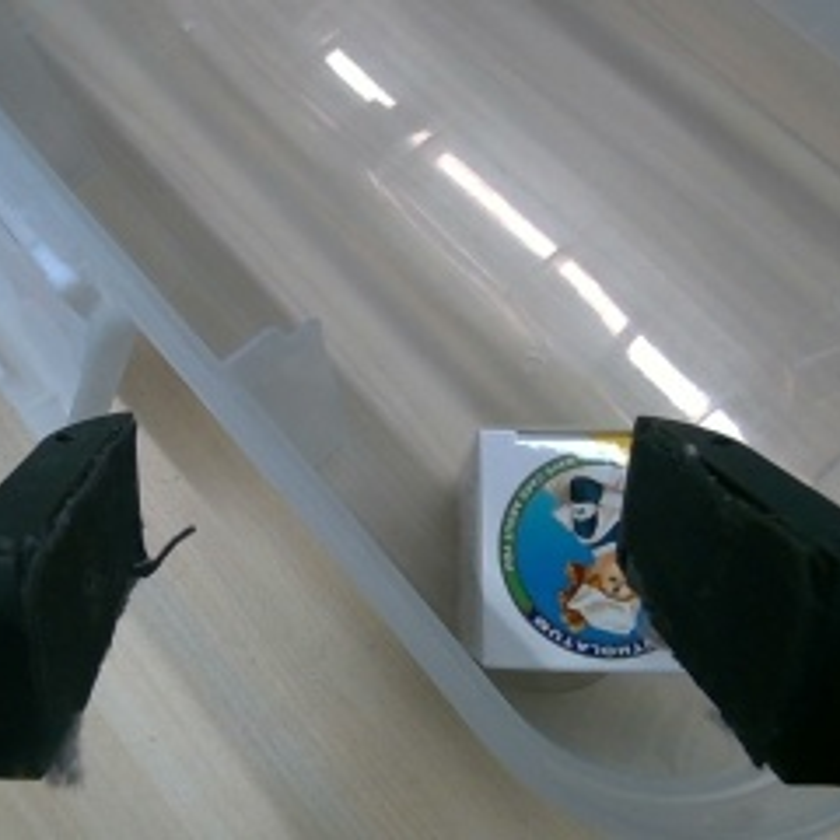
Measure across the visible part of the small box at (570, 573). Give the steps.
Physical size ≈ 4.3 cm
Opposite edges: (570, 435), (570, 670)
Size in the image = 670 - 435 = 235 px
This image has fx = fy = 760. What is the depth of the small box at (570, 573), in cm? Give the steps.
Depth = focal length × physical size / size in the image = 760 × 4.3 / 235 = 13.9 cm
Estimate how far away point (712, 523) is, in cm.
8.2
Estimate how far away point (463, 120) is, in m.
0.236
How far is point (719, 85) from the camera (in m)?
0.231
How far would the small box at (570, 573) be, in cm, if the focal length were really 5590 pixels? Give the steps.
Depth = focal length × physical size / size in the image = 5590 × 4.3 / 235 = 102.3 cm
